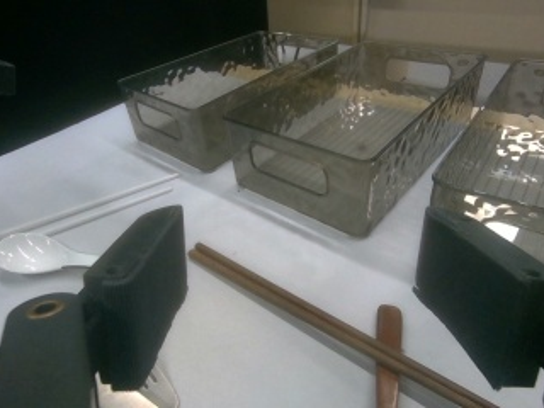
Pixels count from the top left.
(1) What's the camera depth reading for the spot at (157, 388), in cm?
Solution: 22.1 cm.
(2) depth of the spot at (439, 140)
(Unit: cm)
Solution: The spot at (439, 140) sits about 36.5 cm away.
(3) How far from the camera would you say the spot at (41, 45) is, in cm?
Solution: Somewhere near 53.7 cm.
